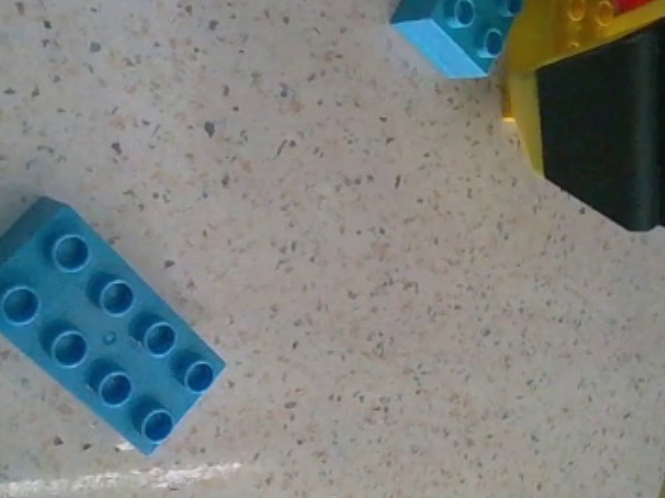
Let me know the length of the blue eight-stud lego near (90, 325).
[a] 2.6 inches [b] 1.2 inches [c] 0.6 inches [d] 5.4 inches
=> [a] 2.6 inches
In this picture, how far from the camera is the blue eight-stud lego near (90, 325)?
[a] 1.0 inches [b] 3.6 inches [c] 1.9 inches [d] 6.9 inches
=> [d] 6.9 inches
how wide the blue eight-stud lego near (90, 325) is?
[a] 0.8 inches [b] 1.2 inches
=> [b] 1.2 inches
